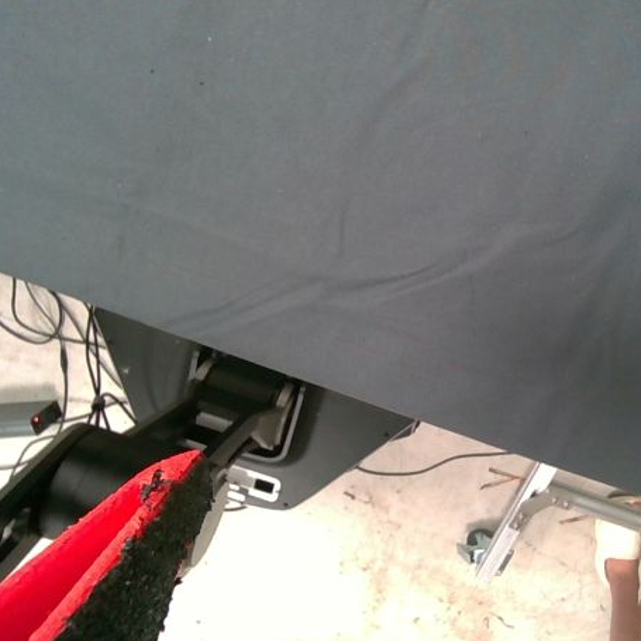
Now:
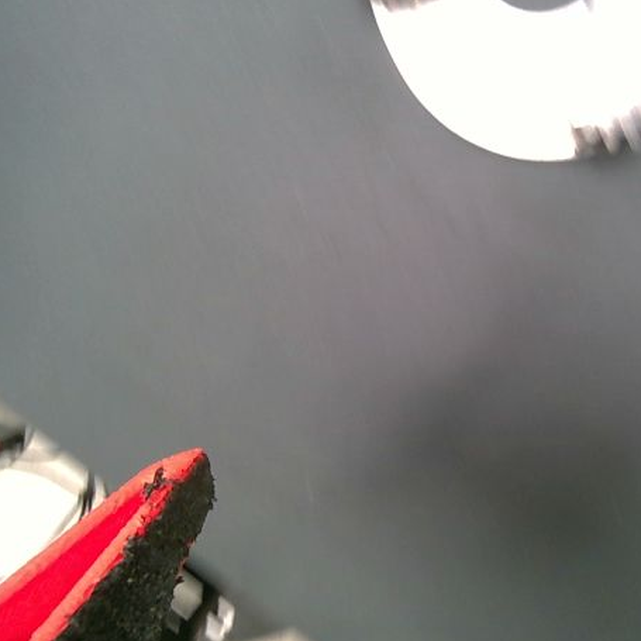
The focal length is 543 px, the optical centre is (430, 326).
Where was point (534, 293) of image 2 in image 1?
out of view
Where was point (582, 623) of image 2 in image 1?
[387, 223]
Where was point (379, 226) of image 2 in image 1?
out of view
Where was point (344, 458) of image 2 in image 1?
[124, 145]
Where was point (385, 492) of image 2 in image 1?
[172, 164]
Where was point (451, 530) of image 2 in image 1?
[241, 178]
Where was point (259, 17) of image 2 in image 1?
out of view
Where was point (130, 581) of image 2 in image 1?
on the gripper
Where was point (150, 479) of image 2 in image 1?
on the gripper
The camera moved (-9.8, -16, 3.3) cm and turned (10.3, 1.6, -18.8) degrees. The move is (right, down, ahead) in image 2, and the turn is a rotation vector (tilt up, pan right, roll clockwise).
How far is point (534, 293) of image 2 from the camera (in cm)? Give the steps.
Same point in image 1: out of view, so can't triangulate
Depth by eye ≈ 23.4 cm
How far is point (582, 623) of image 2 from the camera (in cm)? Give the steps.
Same point in image 1: (387, 223)
Lens distortion: small
With the camera's turn undone = (387, 223) rotated by (-10.3, -1.6, 18.8) degrees = (392, 309)
Parallax in y = 309 − 623 = -314 px
Pixels from centre = 309 − 326 = -17 px
Depth = (focal length × move down − pixels from centre × move ahead) / parallax = (543 × (-16) − (-17) × 3.3) / (-314) = (-8688 − (-56.1)) / (-314) = -8631.9 / (-314) = 27.5 cm
